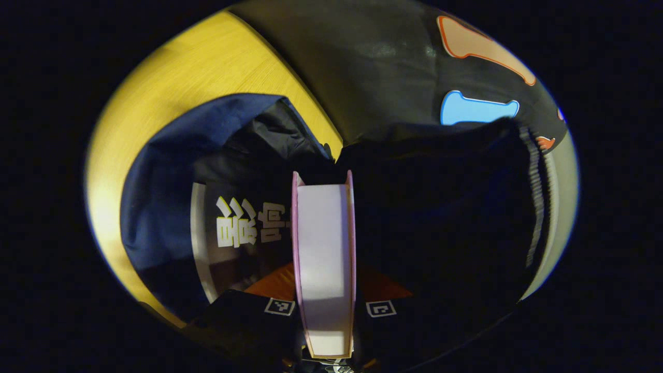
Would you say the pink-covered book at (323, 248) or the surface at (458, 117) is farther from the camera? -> the surface at (458, 117)
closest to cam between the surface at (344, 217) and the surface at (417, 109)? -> the surface at (344, 217)
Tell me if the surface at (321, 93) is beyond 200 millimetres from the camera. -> yes
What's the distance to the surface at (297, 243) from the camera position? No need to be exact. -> 94 millimetres
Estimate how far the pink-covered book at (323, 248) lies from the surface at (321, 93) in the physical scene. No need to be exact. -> 402 millimetres
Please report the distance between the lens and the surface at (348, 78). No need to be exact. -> 286 millimetres
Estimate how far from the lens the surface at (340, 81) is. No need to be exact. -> 299 millimetres
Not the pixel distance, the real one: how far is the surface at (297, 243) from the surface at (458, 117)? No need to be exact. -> 496 millimetres
